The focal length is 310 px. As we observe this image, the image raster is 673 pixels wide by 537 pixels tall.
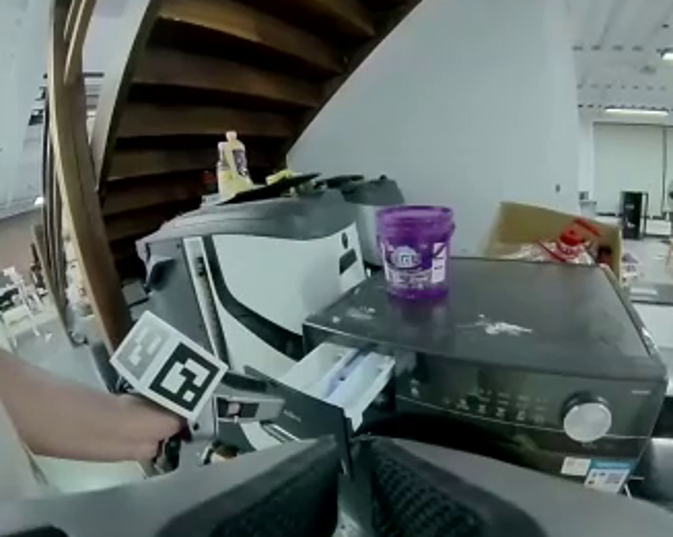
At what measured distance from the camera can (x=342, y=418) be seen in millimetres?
369

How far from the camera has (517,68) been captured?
4.670 ft

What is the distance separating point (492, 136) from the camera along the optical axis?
5.247ft

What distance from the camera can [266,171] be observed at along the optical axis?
232.3 centimetres

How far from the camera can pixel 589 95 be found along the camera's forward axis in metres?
3.84

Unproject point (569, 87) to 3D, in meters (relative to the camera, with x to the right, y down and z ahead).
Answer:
(1.596, -1.305, 1.700)

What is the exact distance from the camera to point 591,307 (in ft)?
1.61

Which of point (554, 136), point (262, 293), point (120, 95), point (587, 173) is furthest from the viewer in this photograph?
point (587, 173)

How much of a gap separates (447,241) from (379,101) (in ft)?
5.22

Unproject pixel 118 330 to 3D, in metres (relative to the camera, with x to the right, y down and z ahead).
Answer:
(-1.218, 0.324, 1.525)

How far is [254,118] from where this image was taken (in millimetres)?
1936

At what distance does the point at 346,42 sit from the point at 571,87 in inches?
64.16

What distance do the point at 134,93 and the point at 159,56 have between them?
8.06 inches

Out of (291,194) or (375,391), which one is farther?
(291,194)

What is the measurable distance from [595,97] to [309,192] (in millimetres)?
5733

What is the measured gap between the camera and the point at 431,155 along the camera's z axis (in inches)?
70.68

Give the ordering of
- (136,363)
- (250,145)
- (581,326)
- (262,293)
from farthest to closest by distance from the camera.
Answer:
(250,145), (262,293), (581,326), (136,363)

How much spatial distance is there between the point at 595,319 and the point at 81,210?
2.01m

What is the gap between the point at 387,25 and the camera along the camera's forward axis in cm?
164.2

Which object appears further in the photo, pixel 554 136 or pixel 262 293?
pixel 554 136

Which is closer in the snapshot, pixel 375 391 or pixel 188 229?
pixel 375 391

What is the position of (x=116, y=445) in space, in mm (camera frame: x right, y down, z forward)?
(-215, 165, 238)

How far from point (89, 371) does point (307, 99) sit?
9.392ft
